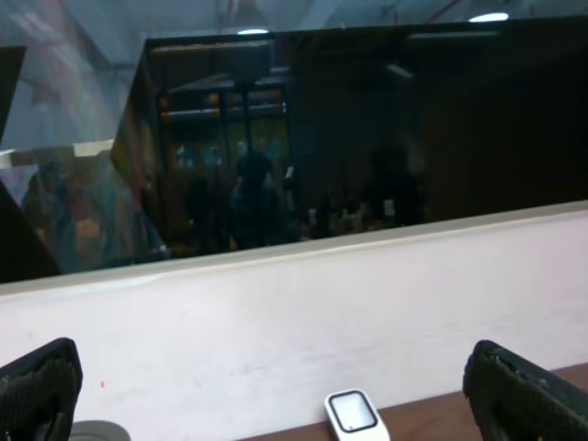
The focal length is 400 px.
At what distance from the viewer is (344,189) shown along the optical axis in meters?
0.85

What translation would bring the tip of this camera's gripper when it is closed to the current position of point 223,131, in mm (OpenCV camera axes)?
(-133, -210, 687)

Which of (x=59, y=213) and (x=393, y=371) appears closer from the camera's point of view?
(x=59, y=213)

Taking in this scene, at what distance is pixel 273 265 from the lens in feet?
2.58

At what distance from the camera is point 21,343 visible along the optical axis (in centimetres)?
69.5

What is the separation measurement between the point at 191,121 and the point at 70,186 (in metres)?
0.26

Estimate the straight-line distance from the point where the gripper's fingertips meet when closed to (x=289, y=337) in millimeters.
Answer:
741

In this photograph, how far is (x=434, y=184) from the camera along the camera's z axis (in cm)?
89.2

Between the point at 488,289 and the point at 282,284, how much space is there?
46.3 centimetres

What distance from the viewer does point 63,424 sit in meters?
0.09

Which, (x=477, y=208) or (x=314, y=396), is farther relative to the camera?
(x=477, y=208)

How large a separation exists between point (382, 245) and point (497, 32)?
0.54 meters

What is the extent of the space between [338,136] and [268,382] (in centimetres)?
52.6

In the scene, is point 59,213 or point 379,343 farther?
point 379,343

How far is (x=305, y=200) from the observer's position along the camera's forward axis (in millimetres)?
831

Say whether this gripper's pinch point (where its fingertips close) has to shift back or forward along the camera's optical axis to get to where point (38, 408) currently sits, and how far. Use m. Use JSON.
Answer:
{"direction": "back", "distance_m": 0.018}

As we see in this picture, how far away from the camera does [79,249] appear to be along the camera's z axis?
0.74 m

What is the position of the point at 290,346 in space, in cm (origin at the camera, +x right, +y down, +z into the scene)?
(-0.7, 25.6, 81.0)

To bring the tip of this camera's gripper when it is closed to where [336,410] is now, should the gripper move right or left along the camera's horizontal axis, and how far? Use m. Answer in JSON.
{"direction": "right", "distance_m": 0.085}

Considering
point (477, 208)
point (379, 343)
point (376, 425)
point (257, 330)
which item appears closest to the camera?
point (376, 425)

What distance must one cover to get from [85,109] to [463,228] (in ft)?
2.63

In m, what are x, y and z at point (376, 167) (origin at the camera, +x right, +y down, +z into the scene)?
(0.174, -0.113, 0.859)

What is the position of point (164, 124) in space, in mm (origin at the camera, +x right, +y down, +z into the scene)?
(-251, -186, 756)

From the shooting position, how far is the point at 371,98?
0.84 meters

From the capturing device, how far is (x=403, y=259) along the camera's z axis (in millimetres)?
846

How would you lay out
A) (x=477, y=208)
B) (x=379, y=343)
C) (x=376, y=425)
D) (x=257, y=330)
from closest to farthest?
(x=376, y=425), (x=257, y=330), (x=379, y=343), (x=477, y=208)

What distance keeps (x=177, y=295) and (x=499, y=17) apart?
906 mm
